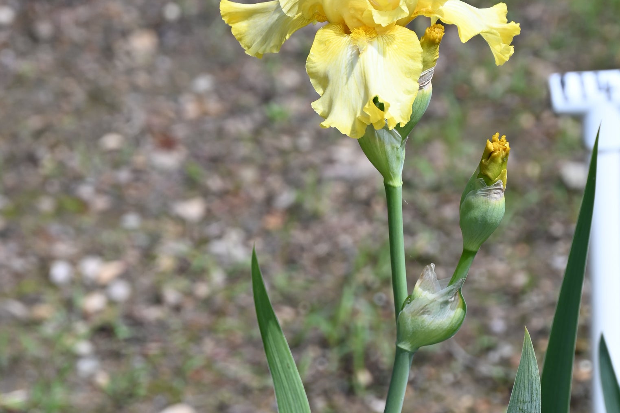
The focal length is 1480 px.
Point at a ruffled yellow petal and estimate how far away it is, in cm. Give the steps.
Position in the image: (364, 77)
Endpoints: (317, 91), (421, 60)
Size in the image = sqrt((421 - 317)^2 + (91 - 60)^2) = 109 px
True size ≈ 4.8 cm
Depth = focal length * true size / size in the image = 1480 * 4.8 / 109 = 65.2 cm
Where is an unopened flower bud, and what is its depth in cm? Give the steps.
Position in the image: (484, 195)
Endpoints: (470, 252), (500, 135)
Size in the image = sqrt((500 - 470)^2 + (252 - 135)^2) = 121 px
True size ≈ 5.6 cm
Depth = focal length * true size / size in the image = 1480 * 5.6 / 121 = 68.5 cm
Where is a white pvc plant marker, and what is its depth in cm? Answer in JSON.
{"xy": [606, 219], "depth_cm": 96.0}
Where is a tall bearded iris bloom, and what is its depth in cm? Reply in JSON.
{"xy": [365, 7], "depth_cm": 65.7}
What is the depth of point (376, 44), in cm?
66.1
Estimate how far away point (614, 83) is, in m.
0.96
